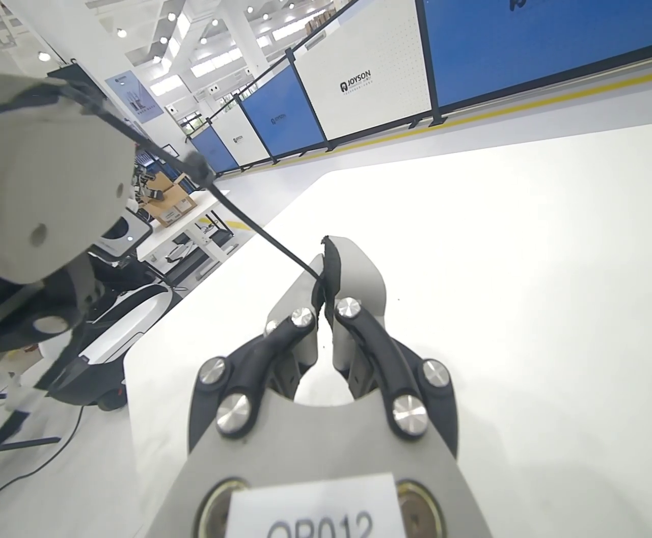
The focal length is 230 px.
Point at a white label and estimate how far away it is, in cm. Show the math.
Position in the image: (360, 507)
Edge pixels: (230, 505), (398, 505)
Apparent size = 398 - 230 = 168 px
Real size: about 3.3 cm
Depth = focal length * real size / apparent size = 230 * 3.3 / 168 = 4.5 cm
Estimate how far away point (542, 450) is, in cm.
12.7
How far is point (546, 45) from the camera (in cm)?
140.1
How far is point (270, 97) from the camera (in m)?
2.77
